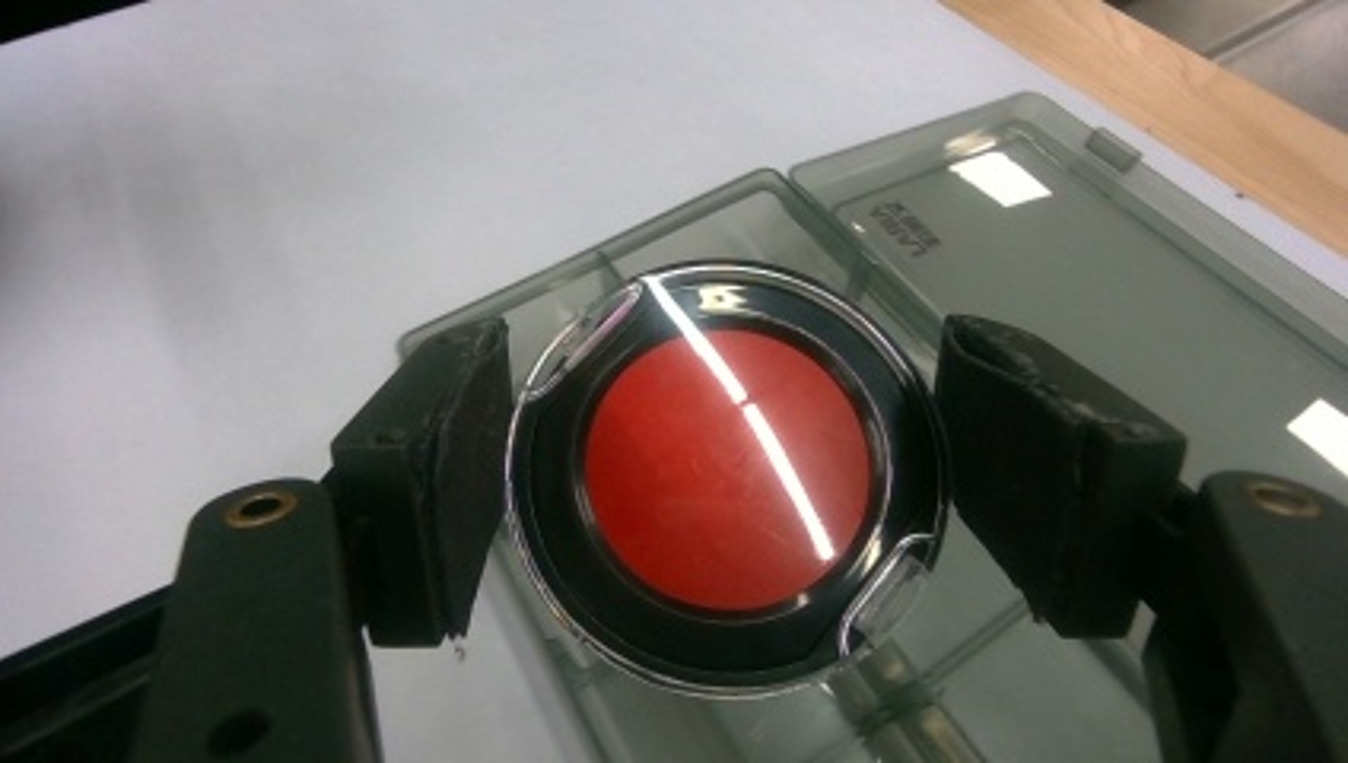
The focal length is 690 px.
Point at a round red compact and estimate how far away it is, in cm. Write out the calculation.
Position in the image: (726, 459)
Edges: (510, 478), (942, 478)
Span in pixels = 942 - 510 = 432 px
Actual span ≈ 5.4 cm
Depth = focal length * actual span / span in pixels = 690 * 5.4 / 432 = 8.6 cm
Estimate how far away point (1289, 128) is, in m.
0.32
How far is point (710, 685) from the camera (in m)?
0.08
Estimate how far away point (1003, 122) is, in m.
0.29
